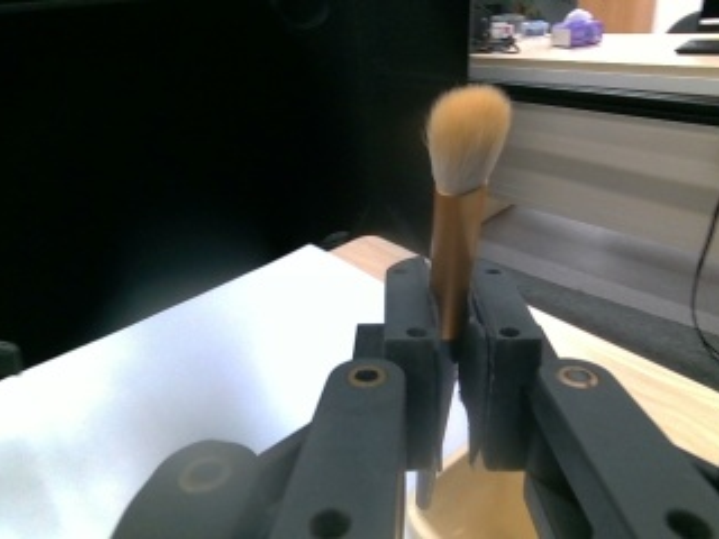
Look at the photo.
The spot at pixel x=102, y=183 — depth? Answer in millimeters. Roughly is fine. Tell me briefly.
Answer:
Around 895 mm.
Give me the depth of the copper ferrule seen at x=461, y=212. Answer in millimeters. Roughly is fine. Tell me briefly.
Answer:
About 81 mm.
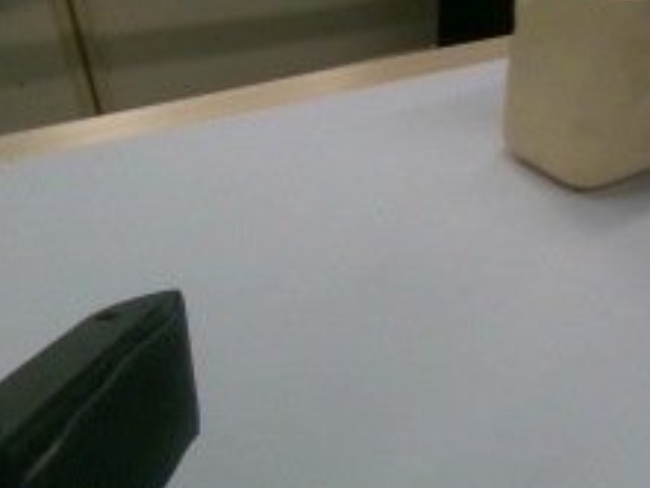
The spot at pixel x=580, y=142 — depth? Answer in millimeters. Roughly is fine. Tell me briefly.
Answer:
Around 333 mm.
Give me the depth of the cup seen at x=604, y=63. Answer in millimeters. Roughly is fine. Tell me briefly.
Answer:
About 307 mm.
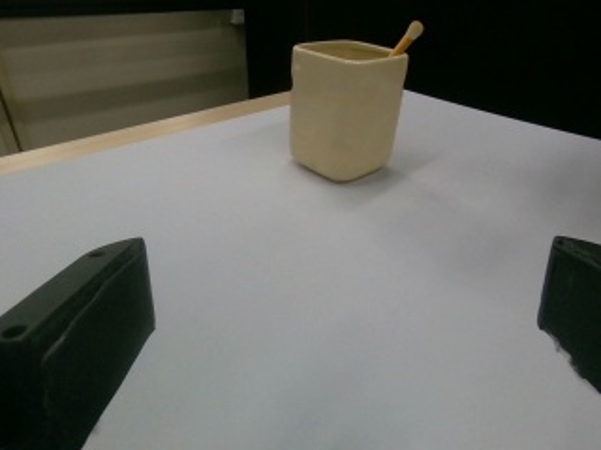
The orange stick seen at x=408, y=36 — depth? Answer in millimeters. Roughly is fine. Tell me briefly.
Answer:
Around 349 mm.
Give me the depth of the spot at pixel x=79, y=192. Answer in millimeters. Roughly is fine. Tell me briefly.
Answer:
About 345 mm.
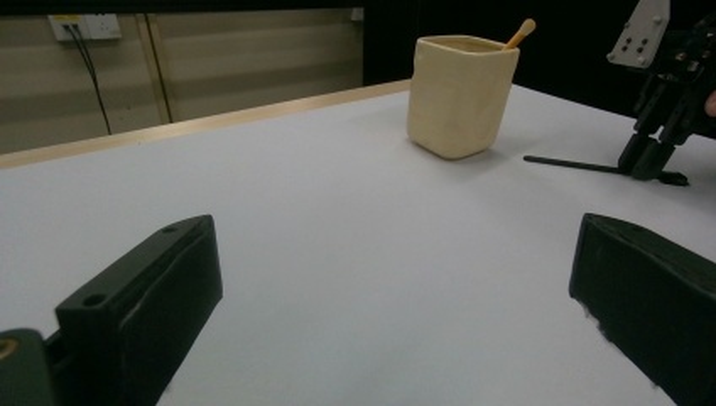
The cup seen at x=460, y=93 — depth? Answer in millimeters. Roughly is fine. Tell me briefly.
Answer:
Around 348 mm.
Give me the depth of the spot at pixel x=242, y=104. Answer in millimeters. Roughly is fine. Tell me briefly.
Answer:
About 1585 mm.
